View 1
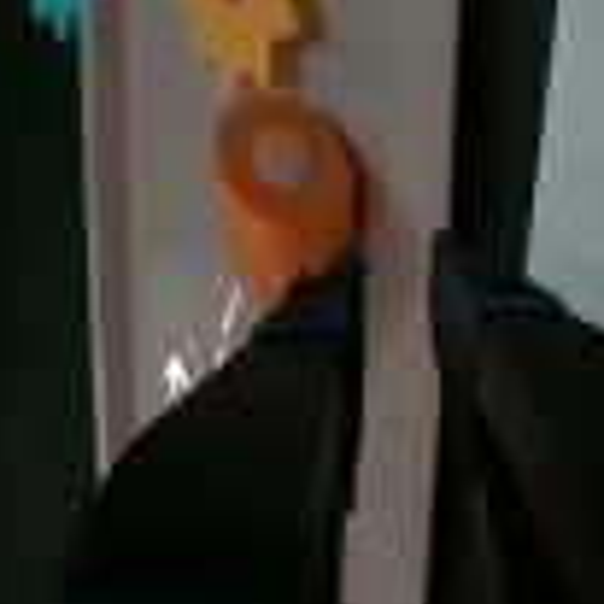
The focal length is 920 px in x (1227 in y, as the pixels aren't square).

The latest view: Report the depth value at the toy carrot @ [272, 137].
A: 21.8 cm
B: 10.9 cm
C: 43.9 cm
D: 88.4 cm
A
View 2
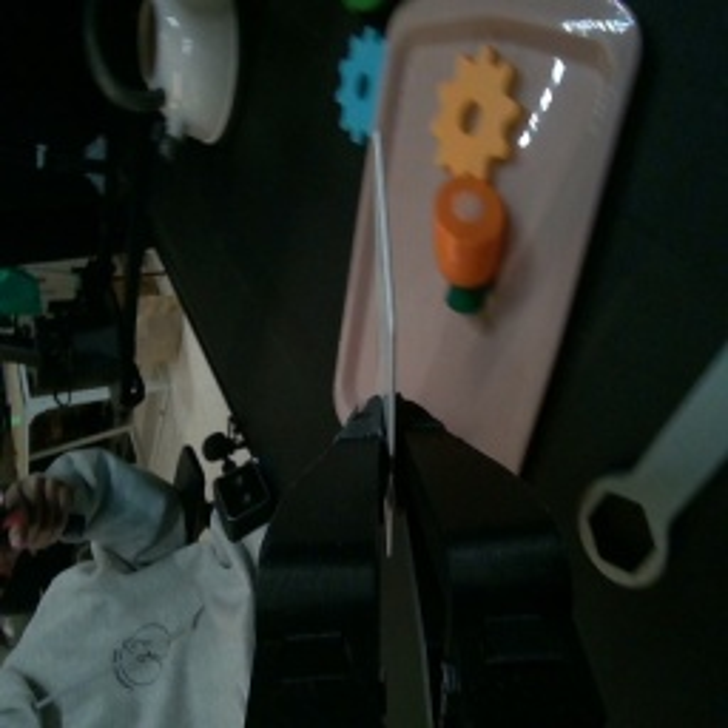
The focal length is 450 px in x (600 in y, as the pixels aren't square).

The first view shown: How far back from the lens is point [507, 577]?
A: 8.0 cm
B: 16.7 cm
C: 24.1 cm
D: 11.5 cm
D
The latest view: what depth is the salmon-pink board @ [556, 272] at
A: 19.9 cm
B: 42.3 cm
A
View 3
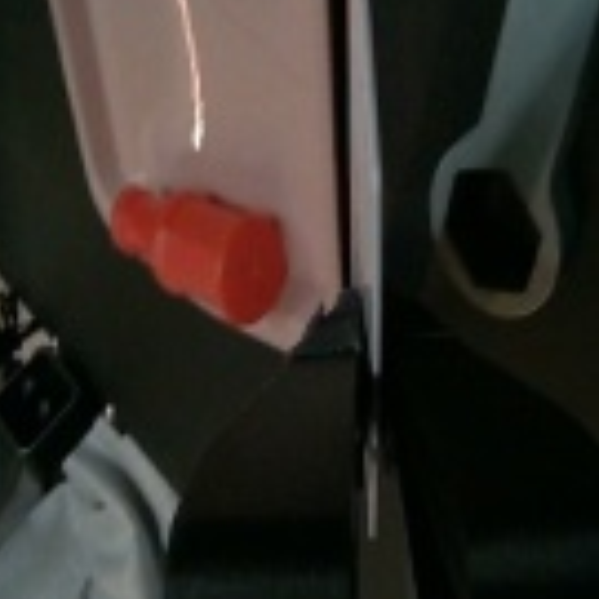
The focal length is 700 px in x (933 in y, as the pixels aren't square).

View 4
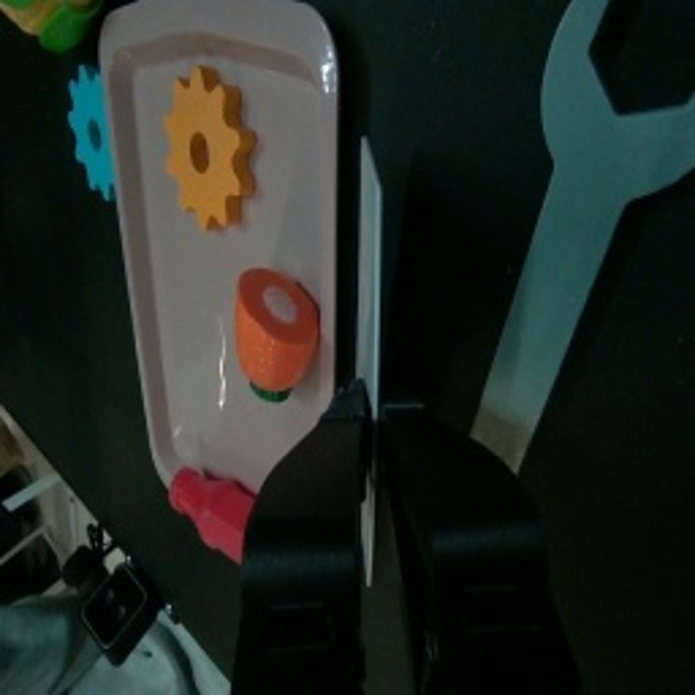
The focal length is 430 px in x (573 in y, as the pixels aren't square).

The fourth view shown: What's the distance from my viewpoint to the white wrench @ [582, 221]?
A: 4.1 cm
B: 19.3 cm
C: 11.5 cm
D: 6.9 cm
C
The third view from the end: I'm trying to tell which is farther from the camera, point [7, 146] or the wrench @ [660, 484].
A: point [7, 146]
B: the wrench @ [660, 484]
A
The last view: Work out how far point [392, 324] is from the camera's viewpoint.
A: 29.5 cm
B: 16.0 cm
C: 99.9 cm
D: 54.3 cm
B
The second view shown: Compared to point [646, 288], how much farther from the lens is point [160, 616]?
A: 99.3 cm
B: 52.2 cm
B
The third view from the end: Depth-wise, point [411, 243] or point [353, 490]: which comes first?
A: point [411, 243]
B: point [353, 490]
B
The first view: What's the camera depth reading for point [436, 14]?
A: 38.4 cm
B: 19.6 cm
B
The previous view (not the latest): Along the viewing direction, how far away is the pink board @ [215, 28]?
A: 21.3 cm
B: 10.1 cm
A
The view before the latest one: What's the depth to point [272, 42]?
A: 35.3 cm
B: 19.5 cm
B
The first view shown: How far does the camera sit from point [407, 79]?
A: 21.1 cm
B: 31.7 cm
A
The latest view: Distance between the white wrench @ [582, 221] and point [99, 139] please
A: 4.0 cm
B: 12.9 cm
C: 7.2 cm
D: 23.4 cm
D
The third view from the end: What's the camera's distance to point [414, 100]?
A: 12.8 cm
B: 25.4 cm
B
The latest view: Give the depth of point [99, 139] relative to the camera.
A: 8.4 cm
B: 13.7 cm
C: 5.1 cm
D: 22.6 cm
D
